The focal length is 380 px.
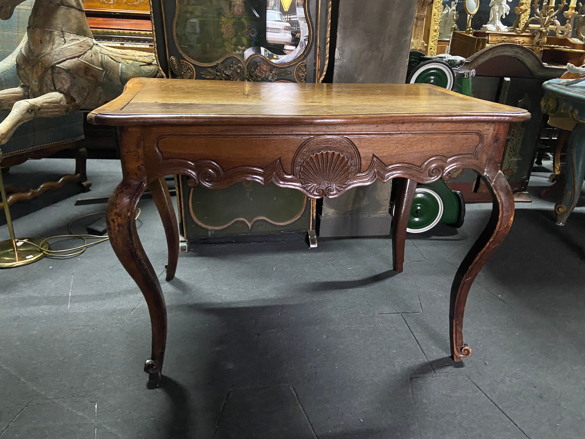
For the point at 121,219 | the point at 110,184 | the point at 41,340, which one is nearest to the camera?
the point at 121,219

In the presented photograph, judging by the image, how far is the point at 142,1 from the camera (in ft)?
10.7

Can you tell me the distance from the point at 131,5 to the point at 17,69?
1.46m

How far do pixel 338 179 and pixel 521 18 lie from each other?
460 cm

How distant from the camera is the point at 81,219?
8.01 ft

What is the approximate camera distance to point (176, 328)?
5.09 feet

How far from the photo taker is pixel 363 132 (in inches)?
42.6

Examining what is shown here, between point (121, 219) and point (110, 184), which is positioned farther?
point (110, 184)

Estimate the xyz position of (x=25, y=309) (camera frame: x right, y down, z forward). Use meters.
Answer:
(-1.12, 0.38, 1.62)

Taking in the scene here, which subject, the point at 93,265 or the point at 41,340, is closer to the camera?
the point at 41,340

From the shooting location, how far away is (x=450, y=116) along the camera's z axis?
3.53ft

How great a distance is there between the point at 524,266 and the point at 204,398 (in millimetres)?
1745

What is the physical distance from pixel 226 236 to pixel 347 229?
0.71 m

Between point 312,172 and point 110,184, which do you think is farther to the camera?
point 110,184

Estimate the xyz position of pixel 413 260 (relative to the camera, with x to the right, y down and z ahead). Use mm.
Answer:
(658, 222, 2090)

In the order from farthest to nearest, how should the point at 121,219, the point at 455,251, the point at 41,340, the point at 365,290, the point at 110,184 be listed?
the point at 110,184, the point at 455,251, the point at 365,290, the point at 41,340, the point at 121,219

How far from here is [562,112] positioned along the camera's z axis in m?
2.28

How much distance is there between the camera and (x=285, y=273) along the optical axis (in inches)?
76.4

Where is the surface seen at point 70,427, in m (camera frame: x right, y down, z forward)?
(-0.65, 0.61, 1.13)

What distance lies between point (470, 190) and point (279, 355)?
6.82 ft

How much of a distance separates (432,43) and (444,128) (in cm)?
375

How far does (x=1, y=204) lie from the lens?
2148 mm

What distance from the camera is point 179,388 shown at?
4.20 feet
